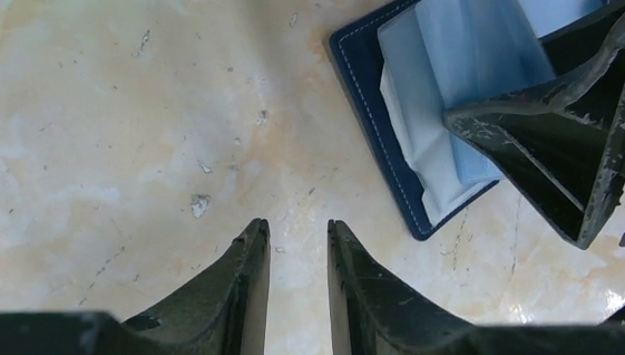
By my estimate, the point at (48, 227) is 166 millimetres from the camera.
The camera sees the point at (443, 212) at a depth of 230 millimetres.
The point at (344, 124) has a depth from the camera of 212 millimetres.
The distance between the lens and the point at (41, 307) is 167 millimetres.
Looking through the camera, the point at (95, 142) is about 170 millimetres away.
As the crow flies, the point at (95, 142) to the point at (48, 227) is 34 millimetres.
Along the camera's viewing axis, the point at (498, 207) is 252 millimetres out.
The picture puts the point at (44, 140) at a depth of 164 millimetres.
